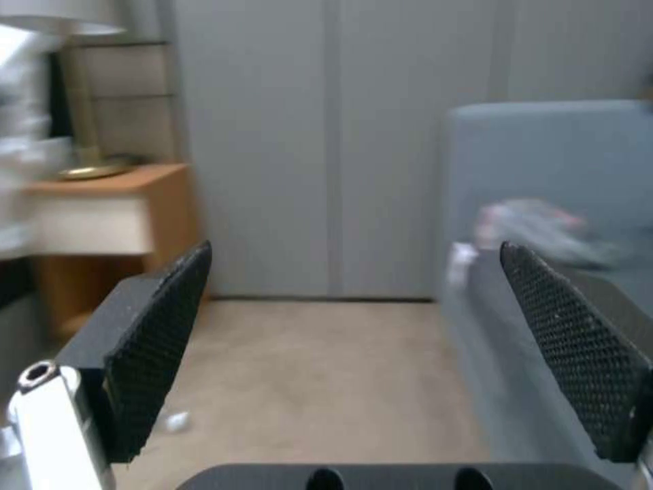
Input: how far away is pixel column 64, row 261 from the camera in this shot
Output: Around 117.4 centimetres.
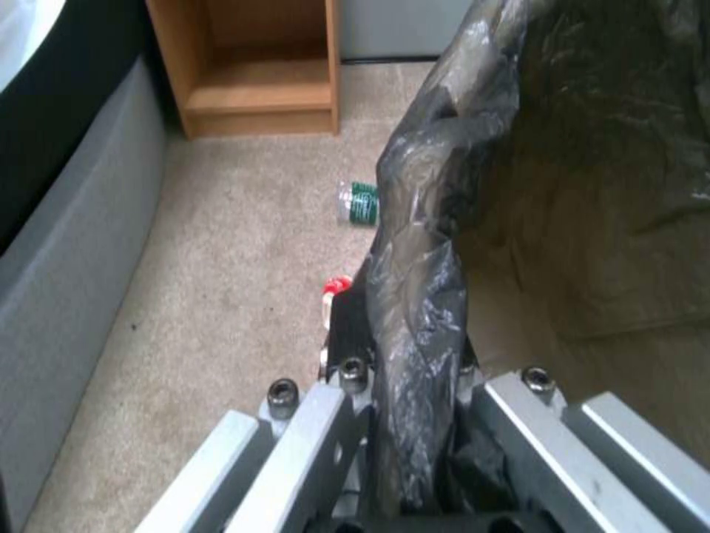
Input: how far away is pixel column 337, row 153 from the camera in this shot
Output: Around 93.1 centimetres.
